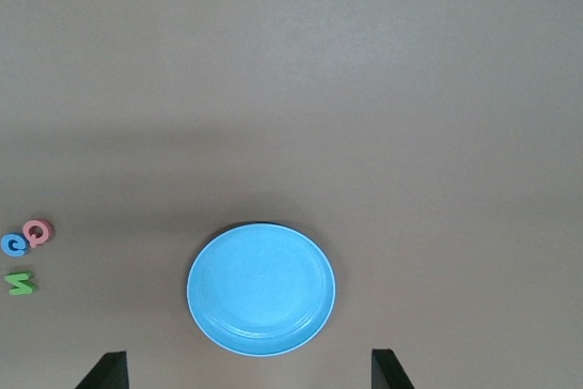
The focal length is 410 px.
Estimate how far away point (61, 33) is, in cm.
46.9
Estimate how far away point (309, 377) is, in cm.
62.0
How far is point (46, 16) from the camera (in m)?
0.463
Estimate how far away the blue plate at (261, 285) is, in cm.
57.1
